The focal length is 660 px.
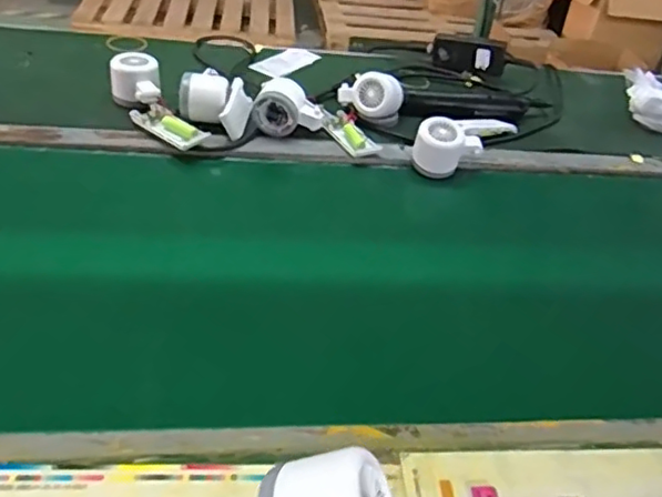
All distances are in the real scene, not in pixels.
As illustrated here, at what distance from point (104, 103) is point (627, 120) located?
77.2 cm

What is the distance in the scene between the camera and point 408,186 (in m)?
0.808

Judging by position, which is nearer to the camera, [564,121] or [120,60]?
[120,60]

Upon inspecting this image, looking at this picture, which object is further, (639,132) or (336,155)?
(639,132)

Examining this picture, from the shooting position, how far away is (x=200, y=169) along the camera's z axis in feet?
2.641

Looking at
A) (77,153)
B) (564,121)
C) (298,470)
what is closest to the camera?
(298,470)

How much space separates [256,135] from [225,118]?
0.044 meters

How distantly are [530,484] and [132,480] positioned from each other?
272 mm

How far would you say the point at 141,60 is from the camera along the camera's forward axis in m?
0.851

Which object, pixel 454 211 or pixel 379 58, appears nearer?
pixel 454 211

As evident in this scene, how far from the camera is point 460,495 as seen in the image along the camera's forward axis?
447mm

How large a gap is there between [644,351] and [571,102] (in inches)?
19.88

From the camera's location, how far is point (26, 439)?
46.5cm

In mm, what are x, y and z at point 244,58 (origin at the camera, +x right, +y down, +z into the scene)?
(-134, -295, 1031)

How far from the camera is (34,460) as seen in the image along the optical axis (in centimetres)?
44.9

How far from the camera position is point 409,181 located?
81.6 cm

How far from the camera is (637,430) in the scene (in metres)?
0.512

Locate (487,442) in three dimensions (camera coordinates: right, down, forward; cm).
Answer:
(11.7, 14.4, 48.6)

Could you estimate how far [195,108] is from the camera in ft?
2.719

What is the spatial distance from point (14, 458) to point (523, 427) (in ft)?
1.196

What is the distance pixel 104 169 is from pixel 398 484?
1.643 feet

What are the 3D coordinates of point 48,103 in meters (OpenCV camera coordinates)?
(-0.378, -0.194, 0.903)

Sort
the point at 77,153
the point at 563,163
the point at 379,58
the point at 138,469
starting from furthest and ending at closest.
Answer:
the point at 379,58
the point at 563,163
the point at 77,153
the point at 138,469
